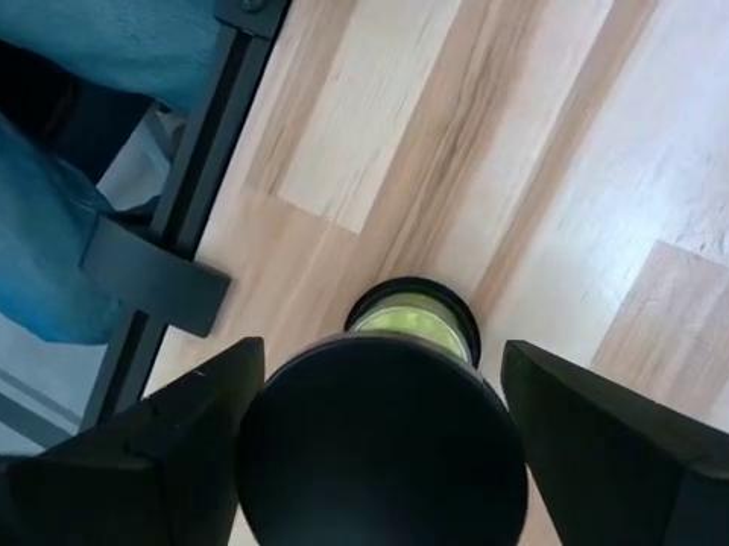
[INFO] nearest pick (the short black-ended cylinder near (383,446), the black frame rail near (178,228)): The short black-ended cylinder
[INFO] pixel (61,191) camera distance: 45 cm
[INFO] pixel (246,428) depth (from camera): 8 cm
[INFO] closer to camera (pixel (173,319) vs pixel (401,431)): Pixel (401,431)
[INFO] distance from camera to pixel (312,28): 17 cm
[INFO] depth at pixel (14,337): 114 cm
